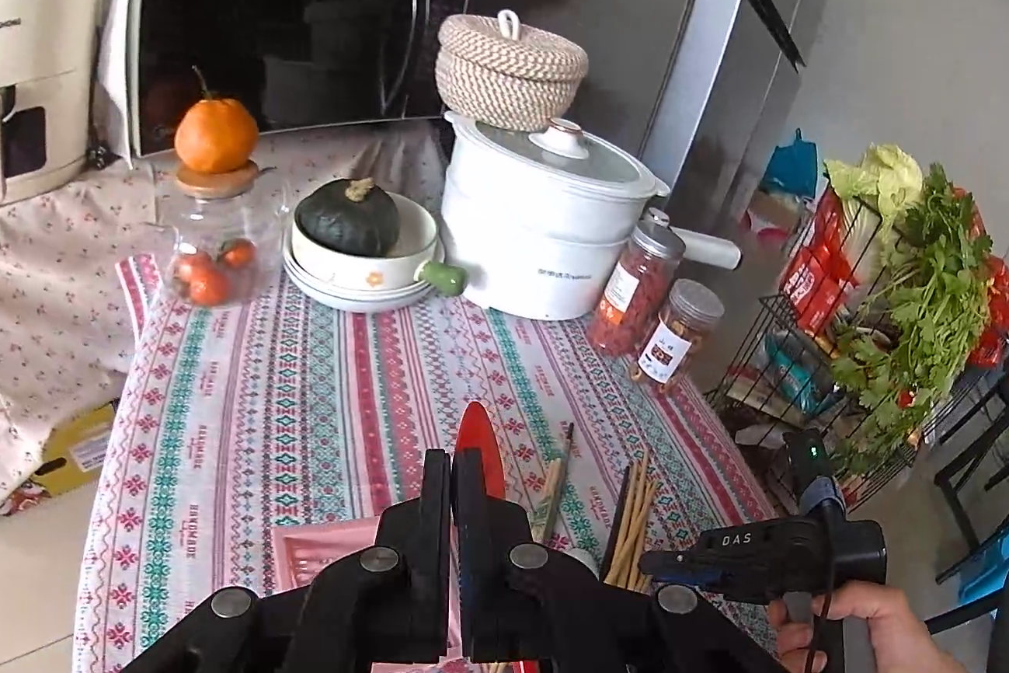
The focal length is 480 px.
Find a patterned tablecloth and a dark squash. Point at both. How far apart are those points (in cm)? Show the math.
Patterned tablecloth: at (312, 377), depth ~ 41.2 cm
Dark squash: at (348, 217), depth ~ 44.3 cm
Offset in the image plane ~ 15.4 cm
Depth offset = 44.3 - 41.2 = 3.1 cm
Total distance = sqrt(offset in the image plane**2 + depth offset**2) = sqrt(15.4**2 + 3.1**2) = 15.7 cm
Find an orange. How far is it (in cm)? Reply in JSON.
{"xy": [216, 135], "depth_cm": 36.6}
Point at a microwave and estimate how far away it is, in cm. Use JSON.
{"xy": [297, 43], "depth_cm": 47.1}
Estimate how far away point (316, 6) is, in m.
0.451
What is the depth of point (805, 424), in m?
0.519
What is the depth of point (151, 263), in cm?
51.2
